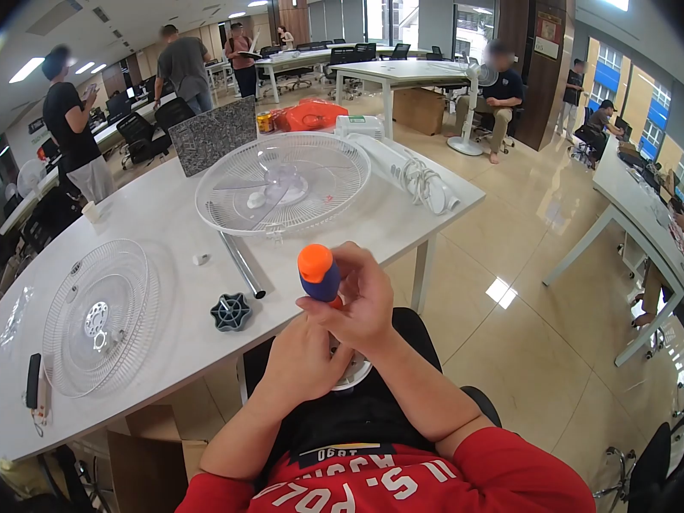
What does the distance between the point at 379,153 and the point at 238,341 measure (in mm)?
574

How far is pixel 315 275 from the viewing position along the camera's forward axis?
0.20 meters

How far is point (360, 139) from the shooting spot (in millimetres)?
712

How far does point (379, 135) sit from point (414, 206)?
310mm

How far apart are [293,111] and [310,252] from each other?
3.057 ft

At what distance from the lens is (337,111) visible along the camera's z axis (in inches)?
37.59

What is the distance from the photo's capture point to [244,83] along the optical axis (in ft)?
13.80

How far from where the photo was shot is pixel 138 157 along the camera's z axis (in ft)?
7.06

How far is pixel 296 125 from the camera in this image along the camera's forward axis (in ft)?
2.98

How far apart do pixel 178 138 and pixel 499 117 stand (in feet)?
9.22

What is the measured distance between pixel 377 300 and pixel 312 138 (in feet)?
2.26

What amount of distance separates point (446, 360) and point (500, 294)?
561mm

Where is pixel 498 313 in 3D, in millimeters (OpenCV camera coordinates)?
(876, 317, 1257)

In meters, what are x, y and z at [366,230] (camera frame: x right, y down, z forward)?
(0.053, -0.057, 0.567)

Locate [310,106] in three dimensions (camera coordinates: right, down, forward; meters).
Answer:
(-0.124, -0.595, 0.915)

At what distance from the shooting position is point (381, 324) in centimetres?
25.9

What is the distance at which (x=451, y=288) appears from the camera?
133.5cm

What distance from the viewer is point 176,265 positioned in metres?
0.52
